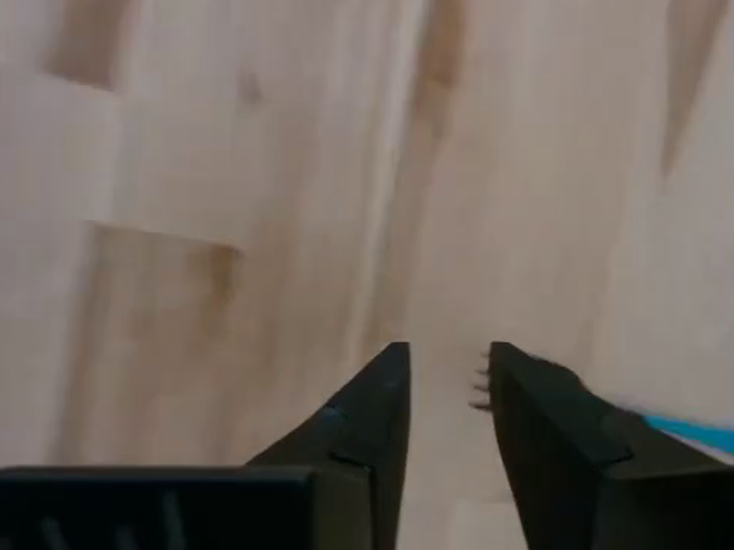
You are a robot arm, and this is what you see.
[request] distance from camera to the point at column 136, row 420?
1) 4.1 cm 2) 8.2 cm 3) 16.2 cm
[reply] 3
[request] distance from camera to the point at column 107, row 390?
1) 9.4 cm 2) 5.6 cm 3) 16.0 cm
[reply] 3
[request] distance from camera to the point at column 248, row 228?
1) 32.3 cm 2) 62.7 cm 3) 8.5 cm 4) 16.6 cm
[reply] 4
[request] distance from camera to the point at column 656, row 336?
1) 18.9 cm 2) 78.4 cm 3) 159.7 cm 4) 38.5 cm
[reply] 1
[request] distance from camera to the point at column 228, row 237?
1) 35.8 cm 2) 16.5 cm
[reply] 2
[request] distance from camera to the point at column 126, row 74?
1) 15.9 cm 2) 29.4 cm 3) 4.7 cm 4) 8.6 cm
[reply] 1
